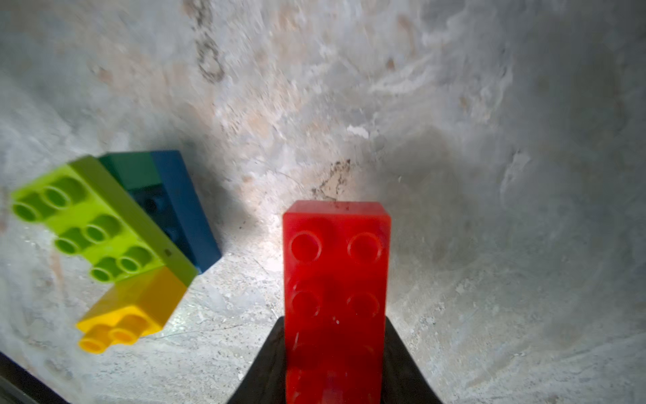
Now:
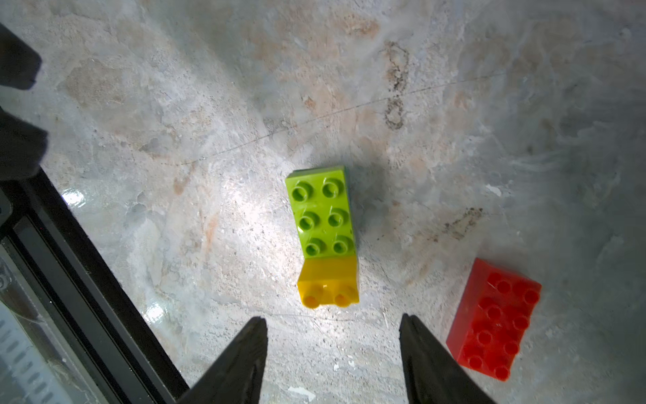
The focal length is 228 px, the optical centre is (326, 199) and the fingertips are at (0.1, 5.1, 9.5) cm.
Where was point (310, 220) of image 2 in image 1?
[69, 241]
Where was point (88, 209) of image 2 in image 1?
out of view
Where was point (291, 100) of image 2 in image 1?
[81, 77]
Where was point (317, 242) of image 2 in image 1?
[106, 263]
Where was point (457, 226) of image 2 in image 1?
[326, 189]
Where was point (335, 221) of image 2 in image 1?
[101, 233]
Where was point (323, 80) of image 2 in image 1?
[108, 38]
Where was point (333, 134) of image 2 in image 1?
[146, 110]
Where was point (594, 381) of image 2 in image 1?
[519, 329]
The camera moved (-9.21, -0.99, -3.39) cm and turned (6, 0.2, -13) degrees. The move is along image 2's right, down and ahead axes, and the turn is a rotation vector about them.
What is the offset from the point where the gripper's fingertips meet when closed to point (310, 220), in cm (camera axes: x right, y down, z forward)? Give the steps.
In image 1: (69, 241)
Lens distortion: small
Without the rotation = (69, 241) rotated by (-6, -0.2, 13) degrees = (59, 206)
Parallax in x = 59 − 310 = -251 px
Pixels from centre = 59 − 326 = -267 px
Depth = (focal length × move right − pixels from centre × move ahead) / parallax = (228 × (-9.21) − (-267) × (-3.39)) / (-251) = (-2099.88 − 905.13) / (-251) = -3005.01 / (-251) = 12.0 cm
Right of the camera = (x − centre x) × depth / focal length = (310 − 326) × 12.0 / 228 = -0.8 cm
Down from the camera = (y − centre y) × depth / focal length = (220 − 199) × 12.0 / 228 = 1.1 cm
Offset = (right, down, depth) − fingertips = (-0.8, 1.1, 12.0) − (0.1, 5.1, 9.5) = (-0.9, -4.0, 2.5) cm
Would the fingertips close on that exact spot? no
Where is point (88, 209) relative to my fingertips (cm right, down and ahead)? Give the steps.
In image 1: out of view, so can't triangulate
Estimated depth ≈ 18.8 cm
Right of the camera ≈ -19.8 cm
Down from the camera ≈ 0.8 cm
Offset = (right, down, depth) − fingertips = (-19.8, 0.8, 18.8) − (0.1, 5.1, 9.5) = (-19.9, -4.3, 9.3) cm
Would the fingertips close on that exact spot? no
